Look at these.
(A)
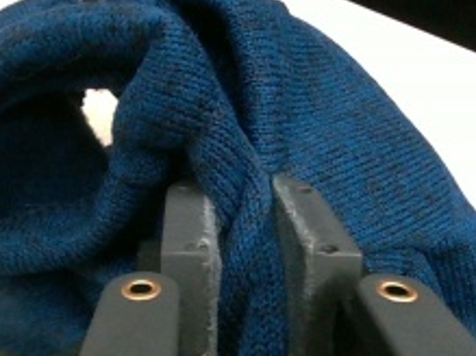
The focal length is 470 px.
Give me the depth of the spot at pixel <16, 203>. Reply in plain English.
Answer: From where the picture was taken, the spot at pixel <16, 203> is about 10.6 centimeters away.
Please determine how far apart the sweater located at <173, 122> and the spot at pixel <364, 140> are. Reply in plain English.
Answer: A straight line from the sweater located at <173, 122> to the spot at pixel <364, 140> would be 5.8 centimeters long.
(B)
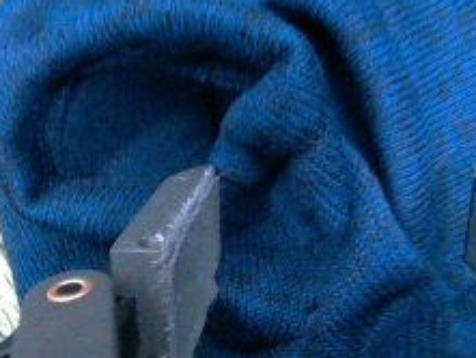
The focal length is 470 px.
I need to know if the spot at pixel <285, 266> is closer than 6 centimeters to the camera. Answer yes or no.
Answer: no
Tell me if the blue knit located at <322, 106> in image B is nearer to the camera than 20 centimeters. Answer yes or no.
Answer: yes
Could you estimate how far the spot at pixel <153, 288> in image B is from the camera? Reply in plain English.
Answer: From the lens, the spot at pixel <153, 288> in image B is about 7.0 centimeters away.
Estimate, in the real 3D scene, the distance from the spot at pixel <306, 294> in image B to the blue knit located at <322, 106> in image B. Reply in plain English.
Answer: The segment joining the spot at pixel <306, 294> in image B and the blue knit located at <322, 106> in image B has a length of 4.4 centimeters.
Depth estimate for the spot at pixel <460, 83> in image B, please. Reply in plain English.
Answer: The depth of the spot at pixel <460, 83> in image B is 10.7 centimeters.
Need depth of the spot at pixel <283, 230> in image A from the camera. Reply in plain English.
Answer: The range from the camera to the spot at pixel <283, 230> in image A is 9.0 centimeters.
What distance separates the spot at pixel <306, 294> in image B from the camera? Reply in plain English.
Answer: The camera is separated from the spot at pixel <306, 294> in image B by 11.0 centimeters.
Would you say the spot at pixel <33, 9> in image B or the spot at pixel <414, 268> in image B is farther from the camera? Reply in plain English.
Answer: As for the spot at pixel <33, 9> in image B and the spot at pixel <414, 268> in image B, the farther away is the spot at pixel <33, 9> in image B.
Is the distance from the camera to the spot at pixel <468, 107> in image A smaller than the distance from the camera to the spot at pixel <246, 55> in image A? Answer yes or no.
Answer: no
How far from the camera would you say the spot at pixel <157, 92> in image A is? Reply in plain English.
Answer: The z-distance from the camera to the spot at pixel <157, 92> in image A is 8.7 centimeters.
